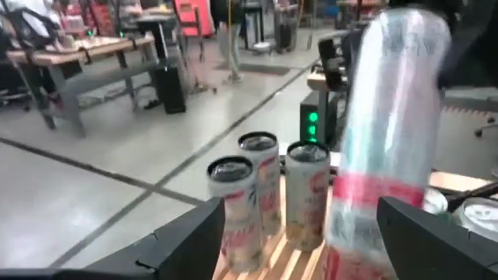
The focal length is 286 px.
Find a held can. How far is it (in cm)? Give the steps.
Position in the image: (381, 151)
Edges: (344, 133), (434, 149)
Span in the image = √((434 - 344)² + (149 - 133)²) = 91 px
Physical span ≈ 5.3 cm
Distance = focal length × physical span / span in the image = 286 × 5.3 / 91 = 16.7 cm
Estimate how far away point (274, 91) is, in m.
3.988
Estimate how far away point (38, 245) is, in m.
1.748
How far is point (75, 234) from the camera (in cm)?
181.9
